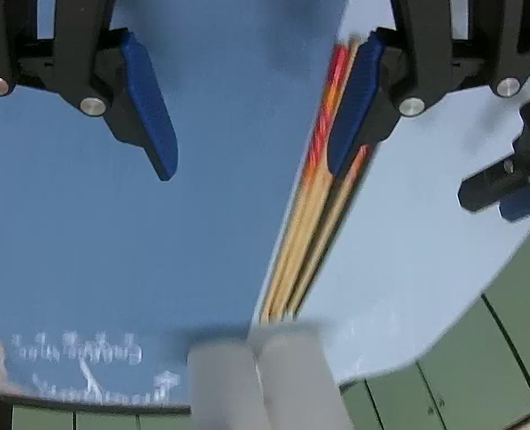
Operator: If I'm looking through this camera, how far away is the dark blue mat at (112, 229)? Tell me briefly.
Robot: The dark blue mat at (112, 229) sits about 19.8 cm away.
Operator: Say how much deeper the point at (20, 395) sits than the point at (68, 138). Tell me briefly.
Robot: Around 116.2 cm deeper.
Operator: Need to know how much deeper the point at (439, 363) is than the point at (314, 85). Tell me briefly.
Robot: The point at (439, 363) is farther by 122.9 cm.
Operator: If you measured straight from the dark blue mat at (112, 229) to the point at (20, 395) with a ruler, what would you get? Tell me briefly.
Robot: Around 191.2 cm, point to point.
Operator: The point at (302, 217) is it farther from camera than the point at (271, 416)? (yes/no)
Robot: no
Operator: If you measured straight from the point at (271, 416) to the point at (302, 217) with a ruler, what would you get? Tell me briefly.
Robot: Looks like 18.2 cm.
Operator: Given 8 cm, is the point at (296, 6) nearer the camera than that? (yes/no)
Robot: no
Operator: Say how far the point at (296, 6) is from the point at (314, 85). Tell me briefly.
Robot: Roughly 4.4 cm.
